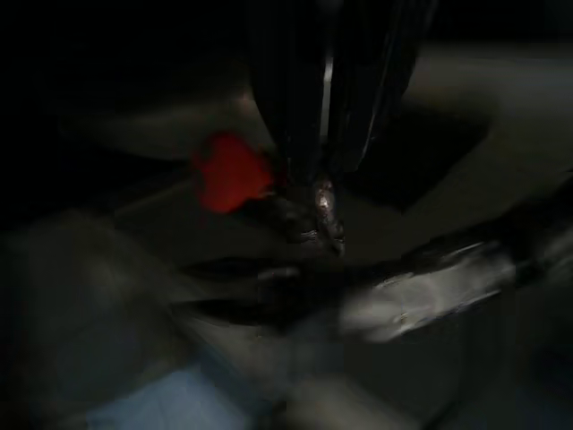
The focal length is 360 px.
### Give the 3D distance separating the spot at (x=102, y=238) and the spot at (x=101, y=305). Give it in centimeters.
18.1 centimeters.

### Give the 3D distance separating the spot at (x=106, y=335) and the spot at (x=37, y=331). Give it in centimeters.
16.3 centimeters.

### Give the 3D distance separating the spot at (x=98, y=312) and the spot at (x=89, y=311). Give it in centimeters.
2.5 centimeters.

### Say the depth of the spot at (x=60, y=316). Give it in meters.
0.867 meters.

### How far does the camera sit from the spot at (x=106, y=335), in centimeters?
95.3 centimeters.

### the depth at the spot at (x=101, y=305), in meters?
0.923 meters.

